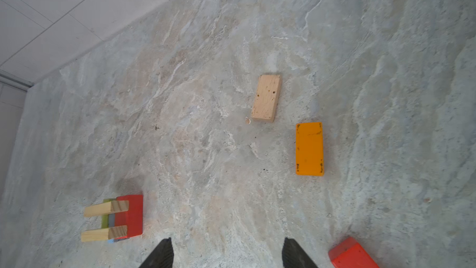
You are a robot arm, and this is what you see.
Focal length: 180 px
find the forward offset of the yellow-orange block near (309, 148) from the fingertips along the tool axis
12.1 cm
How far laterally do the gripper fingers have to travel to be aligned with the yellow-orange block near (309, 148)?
right by 9.8 cm
